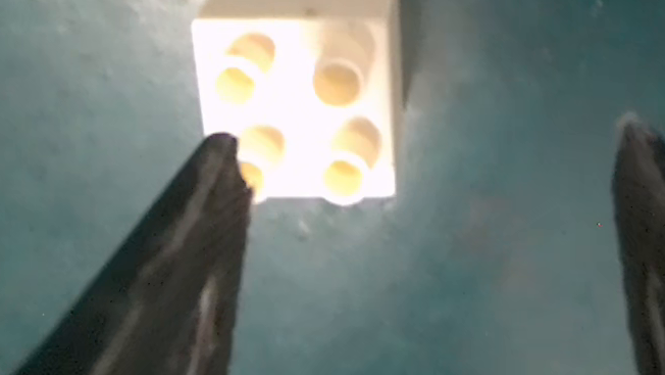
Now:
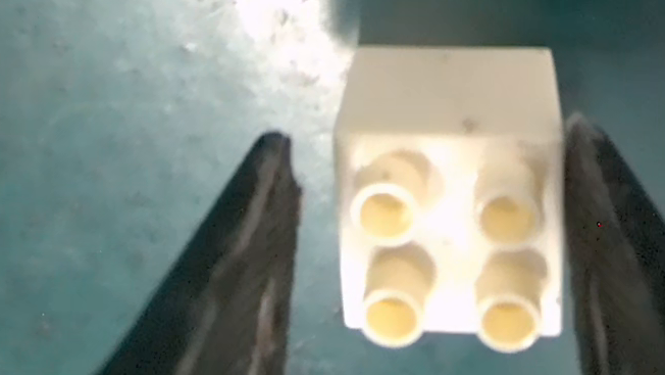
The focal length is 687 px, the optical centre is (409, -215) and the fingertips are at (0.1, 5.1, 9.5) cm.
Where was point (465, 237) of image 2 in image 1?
[305, 105]
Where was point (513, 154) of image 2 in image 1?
[347, 33]
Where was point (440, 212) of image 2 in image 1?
[281, 81]
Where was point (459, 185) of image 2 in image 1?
[299, 59]
